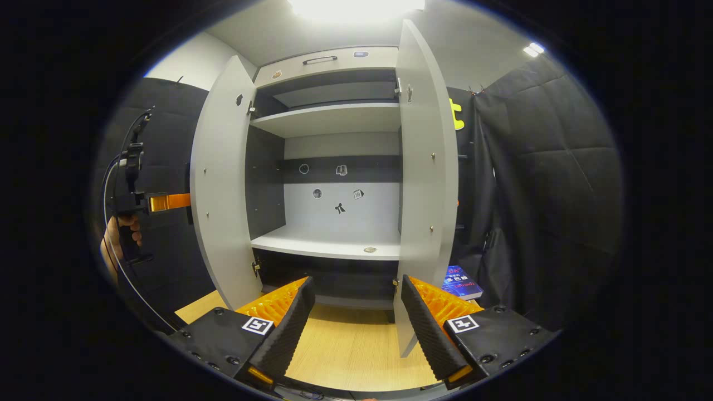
distance from the cabinet at 334,145 to the blue book at 462,284 is roughly 77.6 cm
Looking through the camera, pixel 249,223 is about 48.4 cm away.
The 3D distance between pixel 346,172 and pixel 299,184 comes to 19.6 cm.
The camera is separated from the cabinet at 334,145 by 65.2 cm.
The camera sees the blue book at 462,284 at a depth of 51.6 cm.
